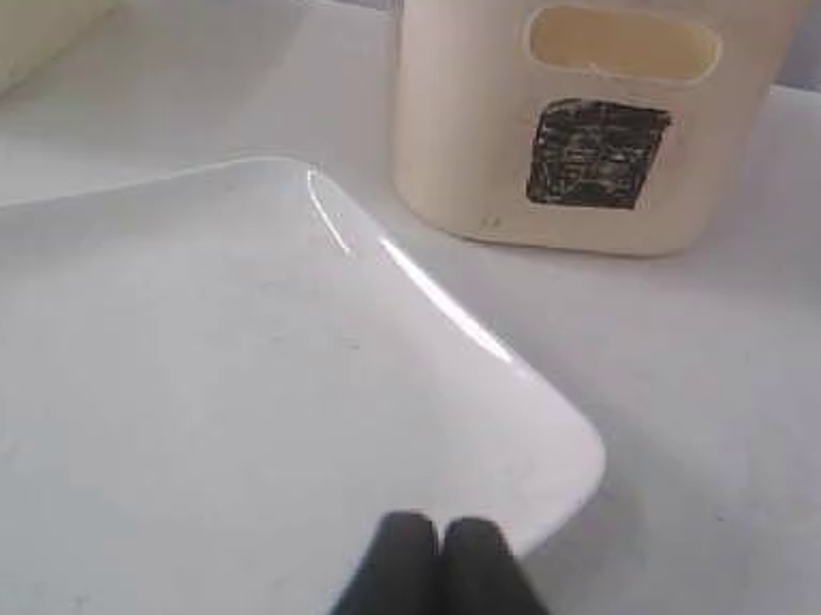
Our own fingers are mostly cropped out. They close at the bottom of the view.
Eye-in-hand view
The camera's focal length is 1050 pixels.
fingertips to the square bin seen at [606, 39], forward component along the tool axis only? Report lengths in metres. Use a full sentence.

The forward offset of the square bin seen at [606, 39] from the gripper's fingertips along the tool axis is 0.366 m.

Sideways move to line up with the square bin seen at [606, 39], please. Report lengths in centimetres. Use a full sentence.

The left-right offset of the square bin seen at [606, 39] with respect to the end effector is 7.6 cm right.

